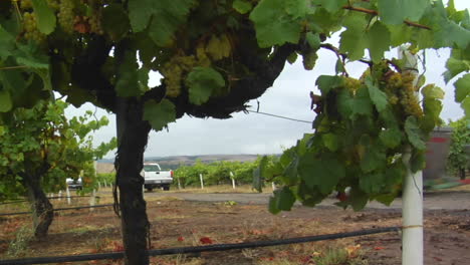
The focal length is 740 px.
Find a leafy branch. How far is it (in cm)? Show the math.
Position in the image: (377, 14)
Edge pixels: (343, 6), (431, 28)
Apparent size = sqrt((431 - 343)^2 + (28 - 6)^2) = 91 px
True size: about 31.9 cm
Distance = focal length * true size / apparent size = 740 * 31.9 / 91 = 259.4 cm
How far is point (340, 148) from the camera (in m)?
3.009
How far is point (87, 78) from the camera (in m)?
2.957
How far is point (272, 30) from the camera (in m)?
2.547
